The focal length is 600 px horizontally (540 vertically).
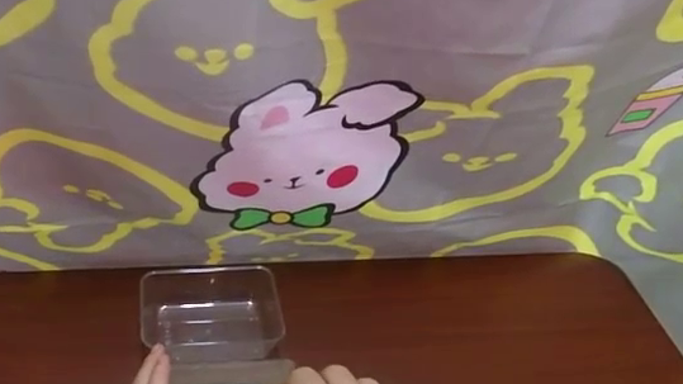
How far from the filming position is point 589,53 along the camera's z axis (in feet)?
1.727

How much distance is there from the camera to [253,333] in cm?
61.2

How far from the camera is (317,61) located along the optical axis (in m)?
0.490

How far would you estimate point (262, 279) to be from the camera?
0.624 meters

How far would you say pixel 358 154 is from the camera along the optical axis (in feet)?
1.863

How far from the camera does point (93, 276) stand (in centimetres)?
66.4

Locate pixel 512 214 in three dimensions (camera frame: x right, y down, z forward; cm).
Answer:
(17.3, 3.1, 70.7)

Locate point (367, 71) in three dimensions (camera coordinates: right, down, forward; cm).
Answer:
(1.6, -10.1, 51.0)

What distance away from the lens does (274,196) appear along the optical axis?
0.570 meters

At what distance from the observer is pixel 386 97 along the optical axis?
532 mm

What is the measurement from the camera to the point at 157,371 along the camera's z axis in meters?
0.413

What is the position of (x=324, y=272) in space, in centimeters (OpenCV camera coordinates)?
(-1.8, 10.5, 73.5)
